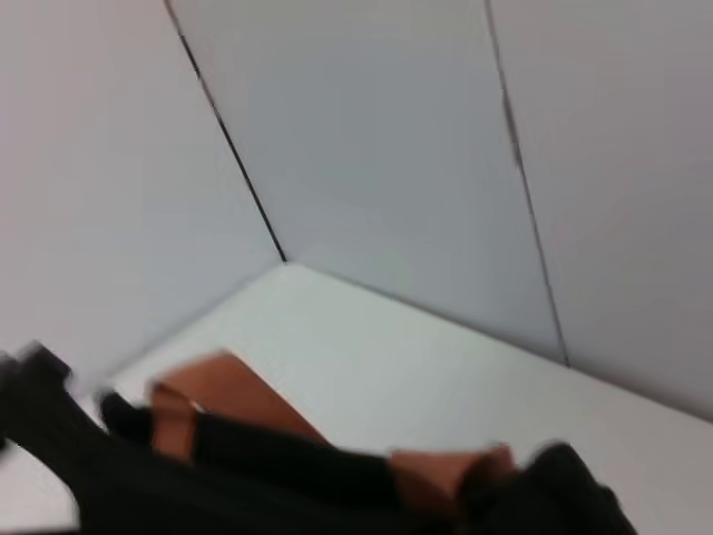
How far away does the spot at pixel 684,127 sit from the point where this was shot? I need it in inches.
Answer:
about 12.2 in
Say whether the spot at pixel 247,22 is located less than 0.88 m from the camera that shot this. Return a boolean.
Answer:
true
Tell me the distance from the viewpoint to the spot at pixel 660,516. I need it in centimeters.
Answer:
about 37.4 cm
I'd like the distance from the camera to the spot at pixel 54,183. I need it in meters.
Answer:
about 0.649 m
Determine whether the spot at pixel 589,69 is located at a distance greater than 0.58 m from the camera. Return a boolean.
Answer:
false
